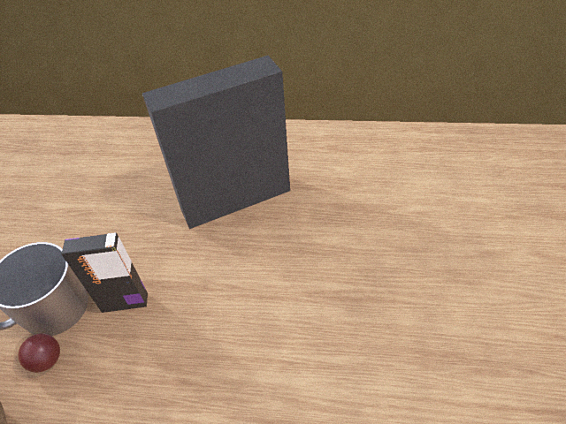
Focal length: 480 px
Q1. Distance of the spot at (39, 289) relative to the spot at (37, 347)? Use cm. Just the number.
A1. 12

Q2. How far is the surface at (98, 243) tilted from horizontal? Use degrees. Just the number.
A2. 0

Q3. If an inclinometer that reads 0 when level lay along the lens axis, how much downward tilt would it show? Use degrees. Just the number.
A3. 49

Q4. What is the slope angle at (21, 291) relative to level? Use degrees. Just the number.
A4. 85

